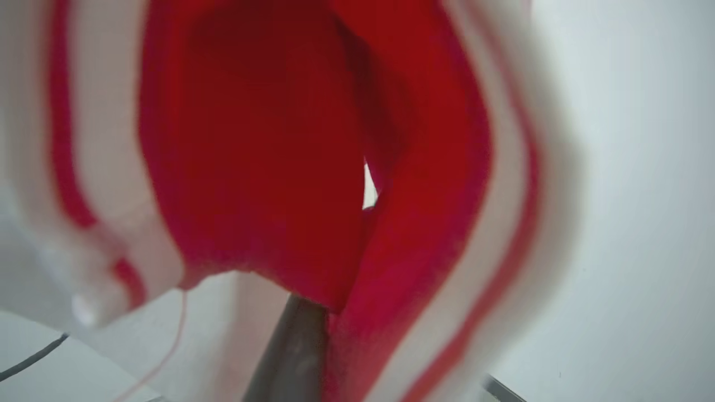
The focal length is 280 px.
From the look of it, the spot at pixel (594, 221) is 427 mm from the camera.
Looking at the spot at pixel (561, 344) and the spot at pixel (634, 289), the camera sits closer to the spot at pixel (634, 289).
Along the camera's viewing axis, the spot at pixel (595, 232) is 427 mm out.
